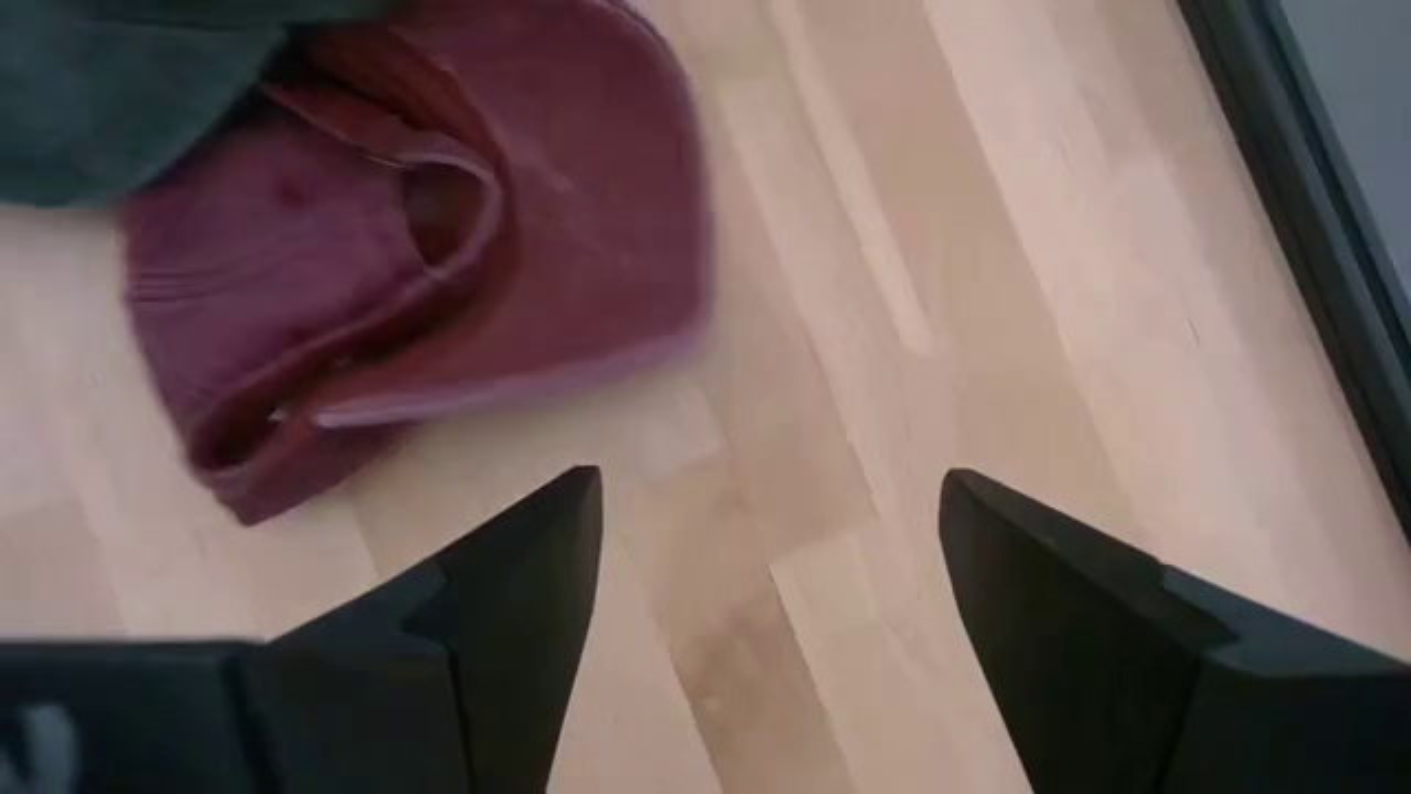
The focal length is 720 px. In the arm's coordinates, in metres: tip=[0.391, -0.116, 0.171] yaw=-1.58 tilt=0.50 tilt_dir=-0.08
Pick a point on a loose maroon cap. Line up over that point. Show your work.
Loose maroon cap: at (400, 245)
Going straight down, the gripper lands at: (710, 509)
Gap right in the picture: about -0.114 m
Gap up in the picture: about 0.094 m
Picture right, in the arm's axes = (cos(yaw), sin(yaw)) = (cos(-1.58), sin(-1.58)) = (-0.009, -1.000)
Picture up, in the arm's axes = (-sin(yaw), cos(yaw)) = (1.000, -0.009)
Move = gap right * picture right + gap up * picture up = -0.114 * (-0.009, -1.000) + 0.094 * (1.000, -0.009) = (0.095, 0.113) m
Target = tip + move = (0.391, -0.116) + (0.095, 0.113) = (0.486, -0.003) m
Distance to move = sqrt(0.095^2 + 0.113^2) = 0.148 m
Lined up before the move (within 0.02 m)? 0.148 >= 0.02, so no
